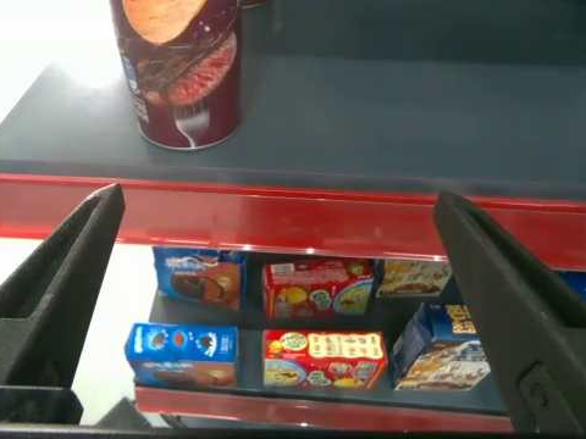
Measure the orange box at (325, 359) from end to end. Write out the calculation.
Actual size ≈ 14.5 cm
Edge pixels: (263, 358), (385, 360)
Size in pixels = √((385 − 263)² + (360 − 358)²) = 122 px
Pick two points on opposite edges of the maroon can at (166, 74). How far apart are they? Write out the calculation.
Actual size ≈ 6.1 cm
Edge pixels: (126, 74), (239, 74)
Size in pixels = 239 − 126 = 113 px
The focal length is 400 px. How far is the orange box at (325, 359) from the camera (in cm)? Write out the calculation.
Distance from the camera = focal length × actual size / size in pixels = 400 × 14.5 / 122 = 47.5 cm
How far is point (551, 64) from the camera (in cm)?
29.8
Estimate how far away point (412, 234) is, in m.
0.226
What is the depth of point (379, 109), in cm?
25.9
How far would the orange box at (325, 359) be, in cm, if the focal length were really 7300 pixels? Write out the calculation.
Distance from the camera = focal length × actual size / size in pixels = 7300 × 14.5 / 122 = 867.6 cm
